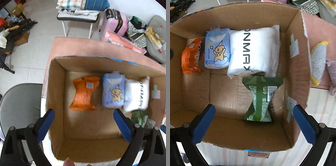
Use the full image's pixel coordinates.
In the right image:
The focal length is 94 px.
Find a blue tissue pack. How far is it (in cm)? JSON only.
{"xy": [217, 48], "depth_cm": 22.3}
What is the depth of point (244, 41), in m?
0.19
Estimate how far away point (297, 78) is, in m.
0.16
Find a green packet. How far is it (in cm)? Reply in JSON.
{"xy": [261, 96], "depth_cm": 19.9}
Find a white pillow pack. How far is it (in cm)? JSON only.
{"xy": [254, 51], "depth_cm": 18.4}
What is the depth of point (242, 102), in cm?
26.6
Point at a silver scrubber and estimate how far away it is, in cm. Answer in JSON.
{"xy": [318, 62], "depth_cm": 22.5}
